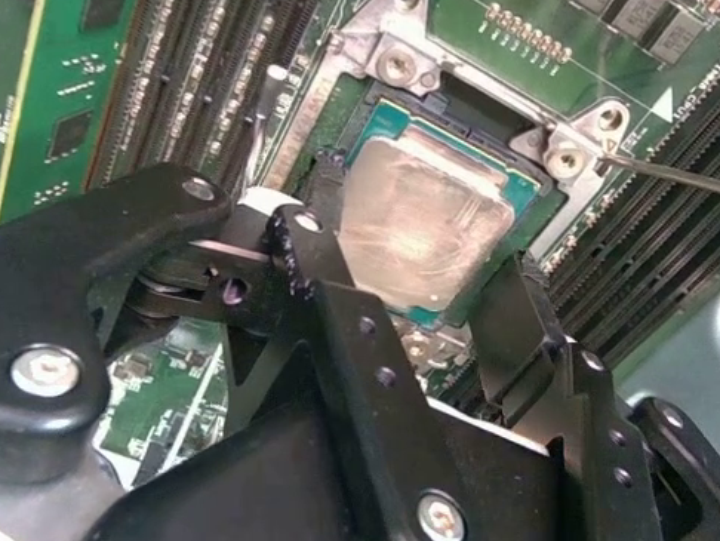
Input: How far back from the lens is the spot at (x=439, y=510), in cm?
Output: 6.3 cm.
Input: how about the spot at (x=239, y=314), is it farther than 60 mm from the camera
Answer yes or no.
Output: Yes.
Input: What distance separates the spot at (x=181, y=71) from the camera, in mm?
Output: 135 mm.
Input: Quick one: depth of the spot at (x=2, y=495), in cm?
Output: 5.7 cm.
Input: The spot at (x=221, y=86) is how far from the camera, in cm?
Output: 13.7 cm.
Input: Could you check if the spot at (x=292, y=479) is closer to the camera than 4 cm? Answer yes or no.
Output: No.
